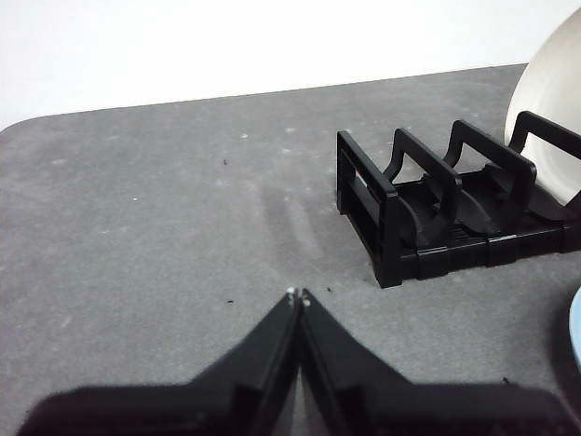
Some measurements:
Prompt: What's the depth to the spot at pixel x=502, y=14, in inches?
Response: approximately 29.7 in

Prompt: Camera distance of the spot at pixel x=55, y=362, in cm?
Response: approximately 27.0 cm

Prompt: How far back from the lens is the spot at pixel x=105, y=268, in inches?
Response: approximately 13.7 in

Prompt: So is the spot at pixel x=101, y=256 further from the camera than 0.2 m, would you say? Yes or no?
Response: yes

